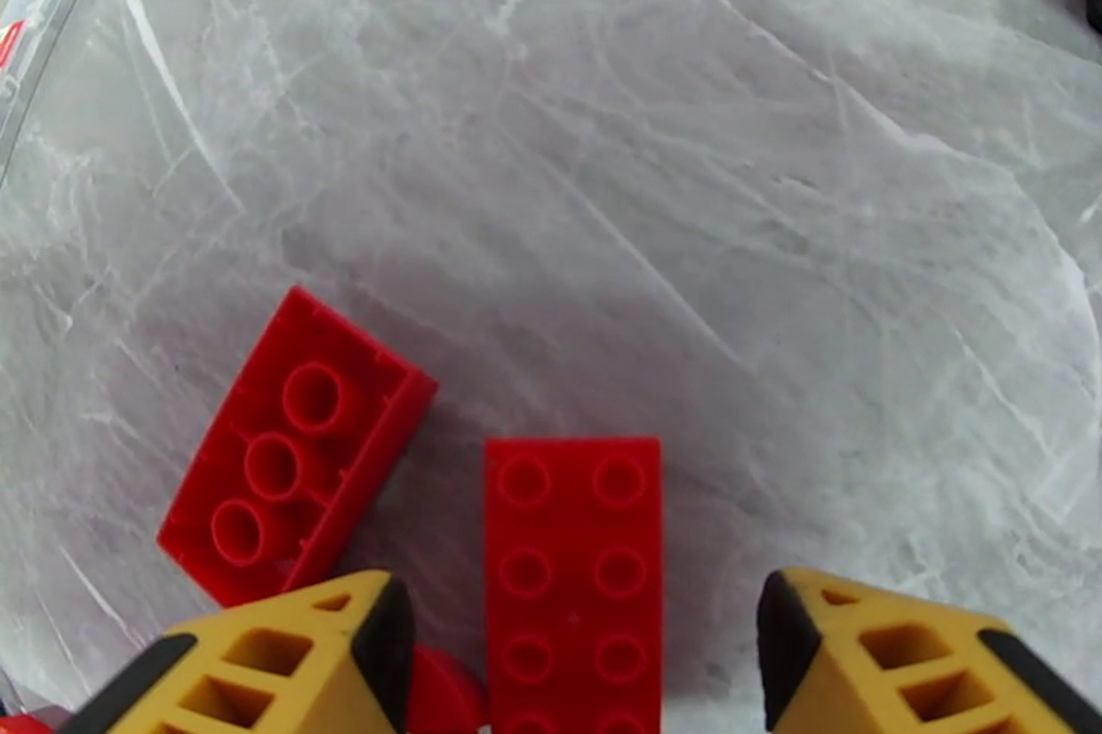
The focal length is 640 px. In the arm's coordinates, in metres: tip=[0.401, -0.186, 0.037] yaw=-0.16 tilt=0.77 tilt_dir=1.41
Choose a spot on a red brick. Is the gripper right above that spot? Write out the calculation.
Red brick: at (573, 554)
Going straight down, the gripper lands at: (603, 588)
Error right in the image ≈ -0.006 m
Error up in the image ≈ 0.006 m
Image right, in the arm's axes = (cos(yaw), sin(yaw)) = (cos(-0.16), sin(-0.16)) = (0.987, -0.159)
Image up, in the arm's axes = (-sin(yaw), cos(yaw)) = (0.159, 0.987)
Move = error right × image right + error up × image up = -0.006 × (0.987, -0.159) + 0.006 × (0.159, 0.987) = (-0.005, 0.007) m
Goal = tip + move = (0.401, -0.186) + (-0.005, 0.007) = (0.396, -0.179) m
Length of the move = √((-0.005)² + 0.007²) = 0.009 m
Lined up (within 0.02 m)? 0.009 < 0.02, so yes
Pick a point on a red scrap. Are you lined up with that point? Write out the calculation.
Red scrap: at (448, 699)
Going straight down, the gripper lands at: (603, 588)
Error right in the image ≈ -0.028 m
Error up in the image ≈ -0.023 m
Image right, in the arm's axes = (cos(yaw), sin(yaw)) = (cos(-0.16), sin(-0.16)) = (0.987, -0.159)
Image up, in the arm's axes = (-sin(yaw), cos(yaw)) = (0.159, 0.987)
Move = error right × image right + error up × image up = -0.028 × (0.987, -0.159) + (-0.023) × (0.159, 0.987) = (-0.031, -0.018) m
Goal = tip + move = (0.401, -0.186) + (-0.031, -0.018) = (0.370, -0.204) m
Length of the move = √((-0.031)² + (-0.018)²) = 0.036 m
Lined up (within 0.02 m)? 0.036 ≥ 0.02, so no
